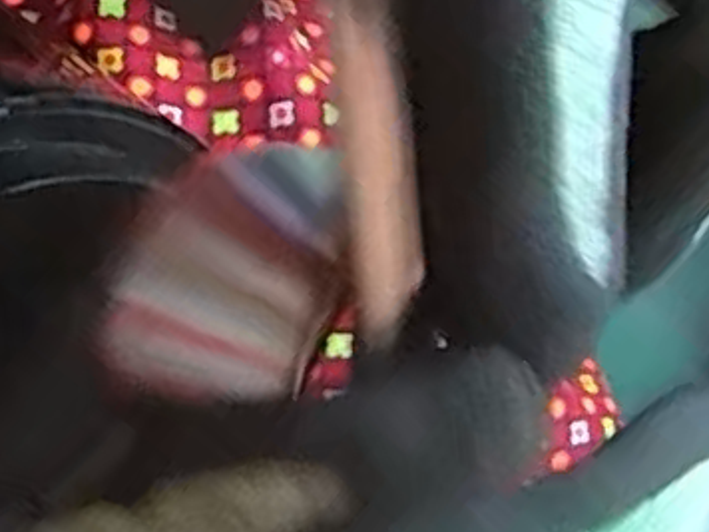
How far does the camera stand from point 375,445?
12.3 centimetres

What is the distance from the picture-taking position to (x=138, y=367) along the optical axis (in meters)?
0.189

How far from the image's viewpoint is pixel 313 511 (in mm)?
129

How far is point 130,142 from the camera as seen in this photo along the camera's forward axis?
8.75 inches

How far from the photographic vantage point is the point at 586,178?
0.118 meters

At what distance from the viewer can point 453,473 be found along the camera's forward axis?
120 mm

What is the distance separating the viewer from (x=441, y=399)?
0.402ft

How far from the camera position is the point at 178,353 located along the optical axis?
0.186 meters
